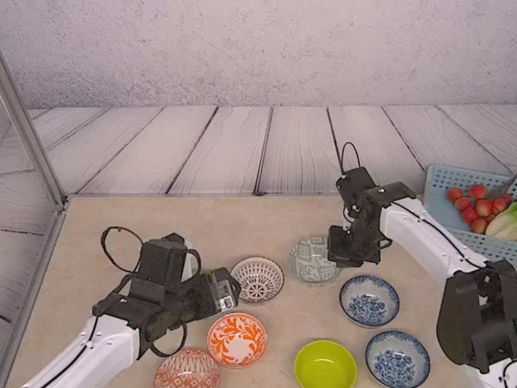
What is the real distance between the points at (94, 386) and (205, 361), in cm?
38.9
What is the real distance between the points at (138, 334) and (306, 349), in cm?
40.6
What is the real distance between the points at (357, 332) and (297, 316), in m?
0.126
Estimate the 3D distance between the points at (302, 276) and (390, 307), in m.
0.192
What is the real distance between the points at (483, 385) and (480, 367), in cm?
2.4
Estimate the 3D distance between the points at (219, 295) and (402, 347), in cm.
39.1
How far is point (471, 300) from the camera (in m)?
0.611
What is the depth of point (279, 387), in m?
0.916
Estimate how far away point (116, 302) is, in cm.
63.3
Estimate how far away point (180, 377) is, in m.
0.914
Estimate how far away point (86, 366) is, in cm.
52.0
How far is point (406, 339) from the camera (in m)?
0.924
